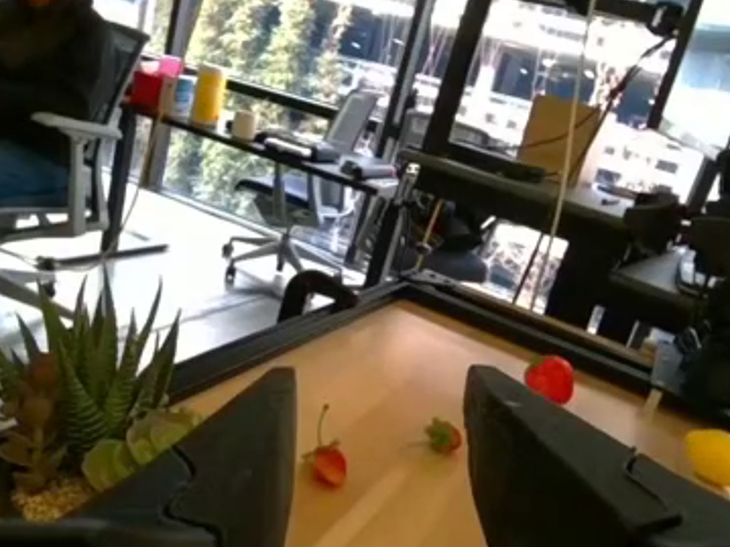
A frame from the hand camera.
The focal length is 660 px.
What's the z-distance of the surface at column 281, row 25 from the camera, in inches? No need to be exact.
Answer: It's 134 in away.
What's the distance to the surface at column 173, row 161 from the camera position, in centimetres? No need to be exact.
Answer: That's 363 cm.
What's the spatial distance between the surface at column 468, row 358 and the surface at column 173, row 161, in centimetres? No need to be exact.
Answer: That's roughly 322 cm.
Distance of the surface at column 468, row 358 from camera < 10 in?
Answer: no
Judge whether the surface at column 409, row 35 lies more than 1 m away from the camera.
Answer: yes
